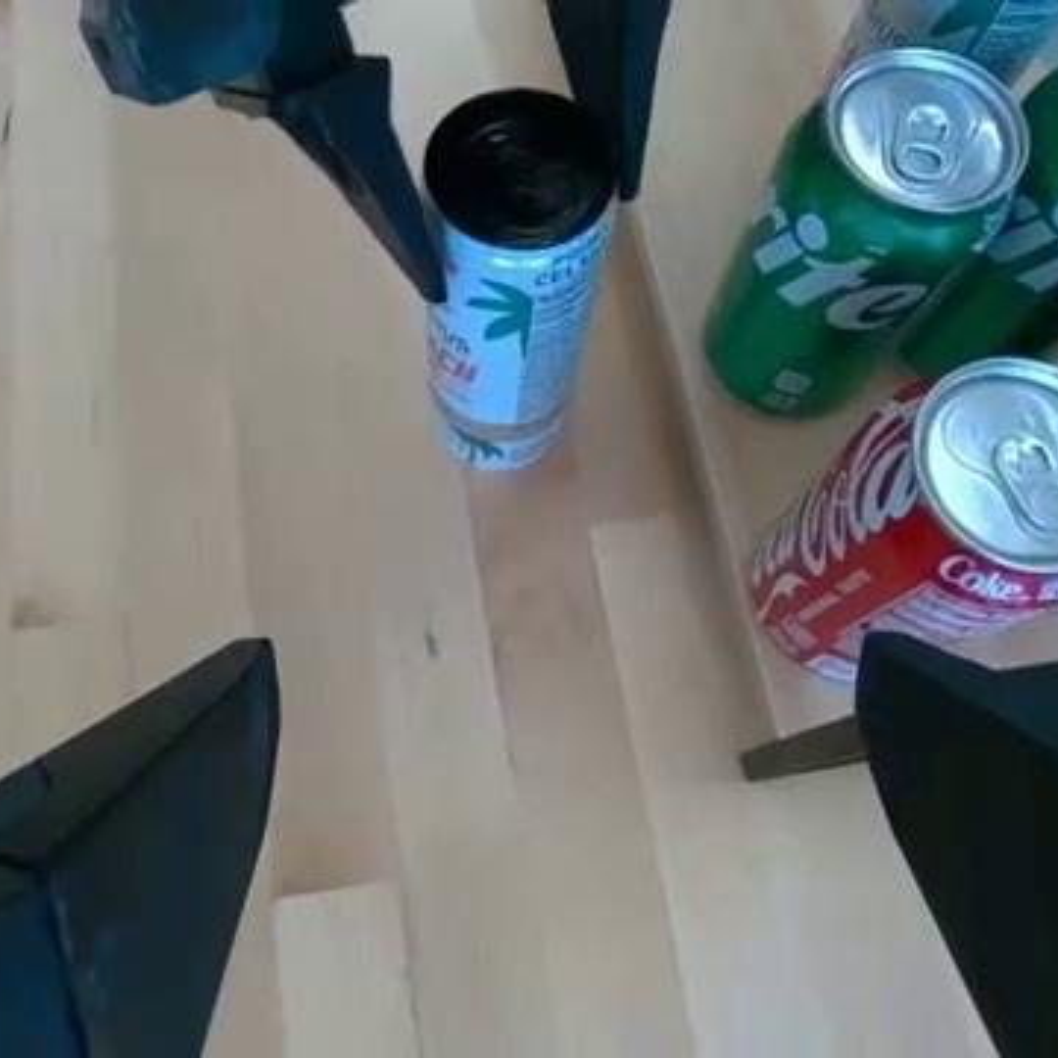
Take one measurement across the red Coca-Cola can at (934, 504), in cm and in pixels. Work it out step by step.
Actual span ≈ 6.2 cm
Edges: (893, 401), (986, 633)
Span in the image = √((986 − 893)² + (633 − 401)²) = 250 px
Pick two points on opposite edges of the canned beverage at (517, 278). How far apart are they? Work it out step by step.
Actual span ≈ 4.5 cm
Edges: (448, 280), (598, 276)
Span in the image = √((598 − 448)² + (280 − 276)²) = 150 px
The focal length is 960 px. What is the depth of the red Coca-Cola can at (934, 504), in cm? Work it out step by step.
Depth = focal length × actual span / span in the image = 960 × 6.2 / 250 = 23.8 cm
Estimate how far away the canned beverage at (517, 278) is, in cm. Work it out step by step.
Depth = focal length × actual span / span in the image = 960 × 4.5 / 150 = 28.8 cm
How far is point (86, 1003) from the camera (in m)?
0.066
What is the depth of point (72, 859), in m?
0.063
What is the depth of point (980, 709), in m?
0.085
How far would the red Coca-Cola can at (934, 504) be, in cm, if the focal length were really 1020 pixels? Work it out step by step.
Depth = focal length × actual span / span in the image = 1020 × 6.2 / 250 = 25.3 cm
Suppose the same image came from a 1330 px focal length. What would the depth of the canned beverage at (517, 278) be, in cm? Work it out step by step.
Depth = focal length × actual span / span in the image = 1330 × 4.5 / 150 = 39.9 cm
